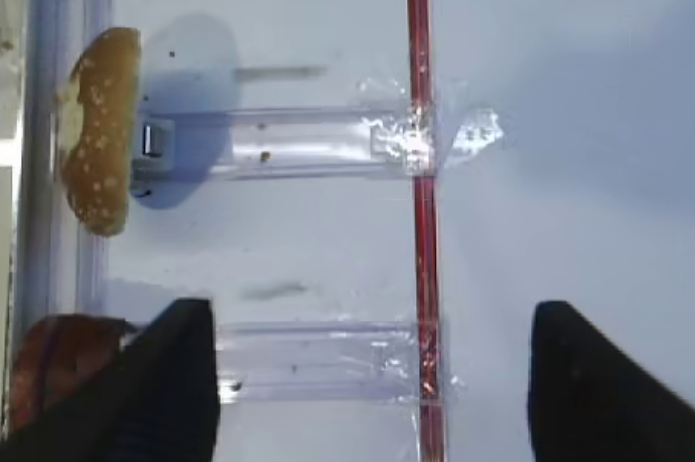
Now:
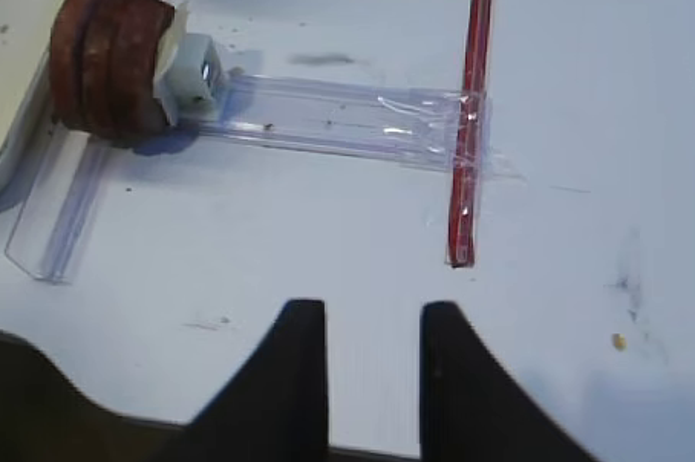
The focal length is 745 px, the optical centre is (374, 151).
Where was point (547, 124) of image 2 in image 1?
[501, 337]
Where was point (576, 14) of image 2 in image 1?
[520, 197]
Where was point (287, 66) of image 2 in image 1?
[241, 304]
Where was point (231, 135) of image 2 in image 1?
hidden
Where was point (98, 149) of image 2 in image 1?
hidden
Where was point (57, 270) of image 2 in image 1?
out of view
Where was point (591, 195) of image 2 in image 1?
hidden
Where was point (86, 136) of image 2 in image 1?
hidden
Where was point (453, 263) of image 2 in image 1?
out of view
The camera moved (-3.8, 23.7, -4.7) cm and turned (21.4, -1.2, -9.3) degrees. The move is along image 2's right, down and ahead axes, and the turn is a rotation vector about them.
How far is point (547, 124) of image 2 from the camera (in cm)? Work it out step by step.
In image 1: (501, 337)
Lens distortion: small
Corrected for the turn = (501, 337) rotated by (-21.4, 1.2, 9.3) degrees = (480, 706)
Disparity in y = 706 - 124 = 582 px
Pixels from centre = 706 - 151 = 555 px
Depth = (focal length · move down - pixels from centre · move ahead) / disparity = (745 · 23.7 - 555 · (-4.7)) / 582 = (17656.5 - (-2608.5)) / 582 = 20265 / 582 = 34.8 cm
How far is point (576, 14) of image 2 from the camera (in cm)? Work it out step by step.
In image 1: (520, 197)
Lens distortion: small
Corrected for the turn = (520, 197) rotated by (-21.4, 1.2, 9.3) degrees = (518, 525)
Disparity in y = 525 - 14 = 511 px
Pixels from centre = 525 - 151 = 374 px
Depth = (focal length · move down - pixels from centre · move ahead) / disparity = (745 · 23.7 - 374 · (-4.7)) / 511 = (17656.5 - (-1757.8)) / 511 = 19414.3 / 511 = 38.0 cm
